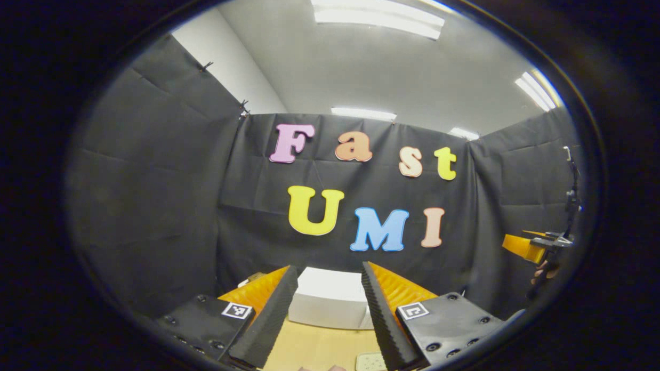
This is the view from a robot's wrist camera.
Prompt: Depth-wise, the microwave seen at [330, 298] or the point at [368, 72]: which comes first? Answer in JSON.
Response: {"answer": "microwave seen at [330, 298]"}

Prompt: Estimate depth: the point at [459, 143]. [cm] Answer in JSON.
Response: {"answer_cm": 107.5}

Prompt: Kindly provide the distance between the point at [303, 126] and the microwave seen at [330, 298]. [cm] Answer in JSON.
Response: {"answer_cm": 116.9}

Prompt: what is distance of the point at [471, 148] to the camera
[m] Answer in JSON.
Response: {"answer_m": 1.002}

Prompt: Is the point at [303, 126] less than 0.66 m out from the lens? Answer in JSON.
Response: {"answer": false}

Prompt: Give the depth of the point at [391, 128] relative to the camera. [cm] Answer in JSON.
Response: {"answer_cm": 114.2}

